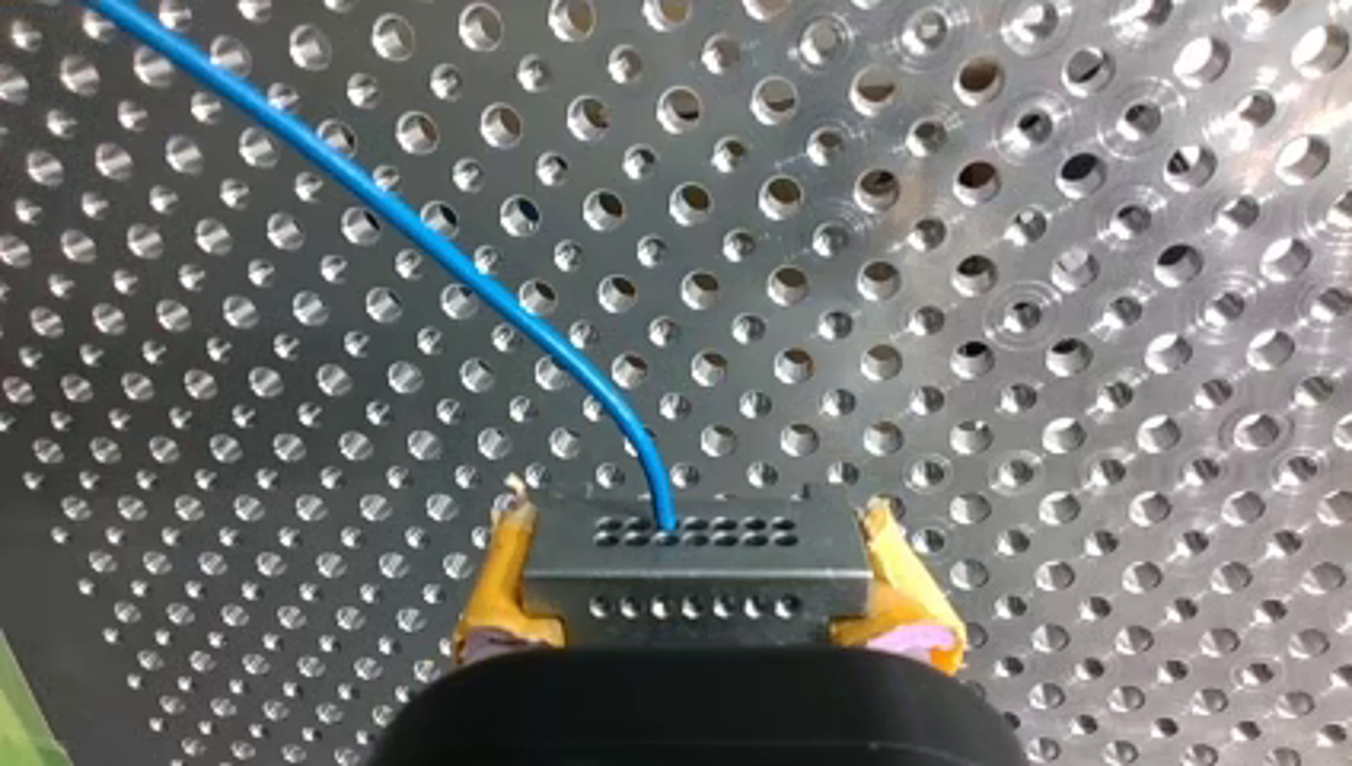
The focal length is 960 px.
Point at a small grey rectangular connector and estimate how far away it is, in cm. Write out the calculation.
Pixel: (747, 579)
Edge pixels: (527, 571), (868, 576)
Size in pixels = sqrt((868 - 527)**2 + (576 - 571)**2) = 341 px
Real size ~ 4.0 cm
Distance = focal length * real size / size in pixels = 960 * 4.0 / 341 = 11.3 cm
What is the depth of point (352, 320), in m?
0.24
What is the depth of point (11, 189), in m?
0.24
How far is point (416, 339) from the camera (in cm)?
24.2
